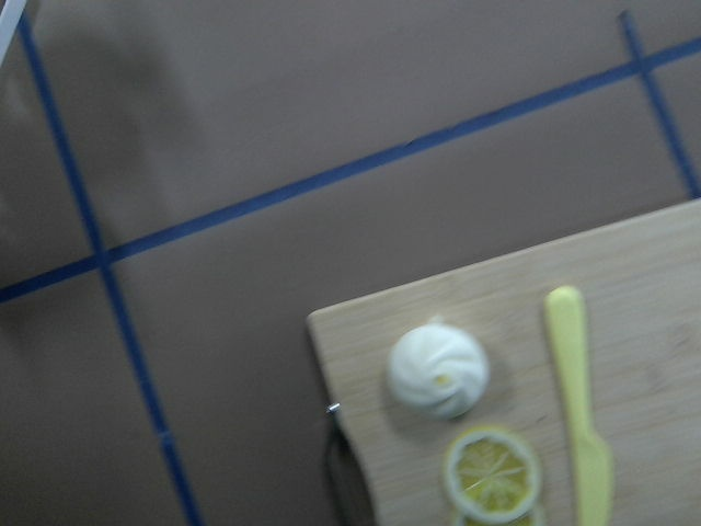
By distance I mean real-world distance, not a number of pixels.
The segment joining point x=223, y=377 and point x=116, y=240 has a length of 5 in.
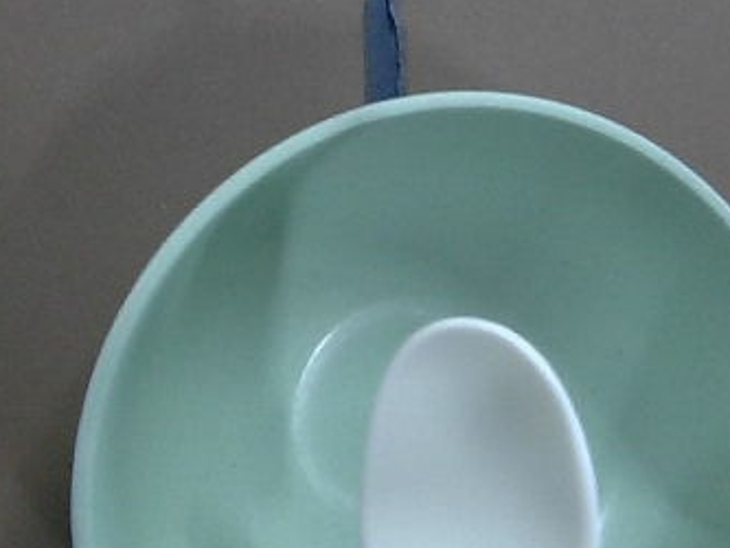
The segment joining point x=297, y=183 and point x=494, y=351 has a length of 2 in.
